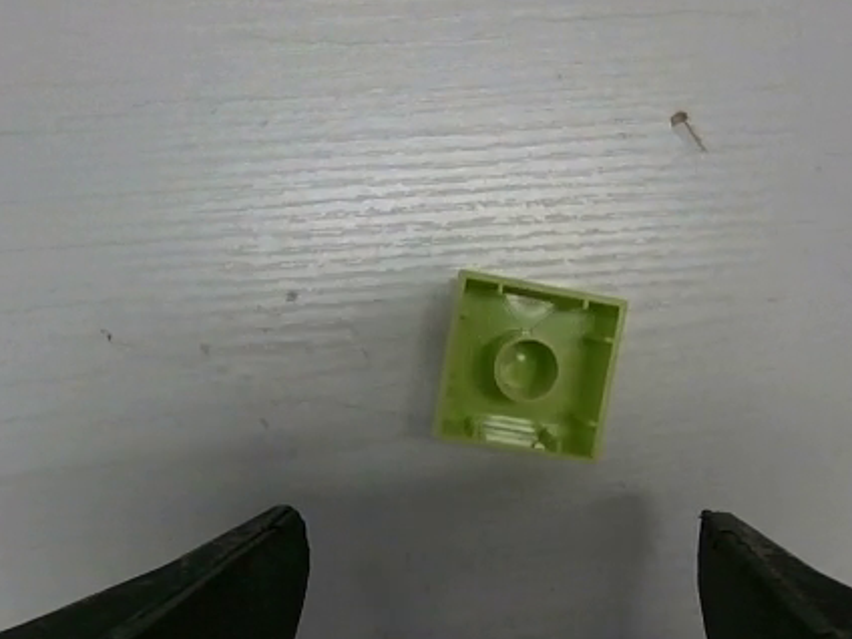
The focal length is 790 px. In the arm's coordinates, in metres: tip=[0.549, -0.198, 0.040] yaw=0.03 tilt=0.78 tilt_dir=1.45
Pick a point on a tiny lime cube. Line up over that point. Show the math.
Tiny lime cube: at (531, 352)
Going straight down, the gripper lands at: (488, 504)
Error right in the picture ≈ 0.006 m
Error up in the picture ≈ 0.034 m
Picture right, in the arm's axes = (cos(yaw), sin(yaw)) = (cos(0.03), sin(0.03)) = (1.000, 0.030)
Picture up, in the arm's axes = (-sin(yaw), cos(yaw)) = (-0.030, 1.000)
Move = error right * picture right + error up * picture up = 0.006 * (1.000, 0.030) + 0.034 * (-0.030, 1.000) = (0.005, 0.034) m
Goal = tip + move = (0.549, -0.198) + (0.005, 0.034) = (0.554, -0.164) m
Length of the move = sqrt(0.005^2 + 0.034^2) = 0.034 m
Lined up before moving (within 0.02 m)? 0.034 >= 0.02, so no
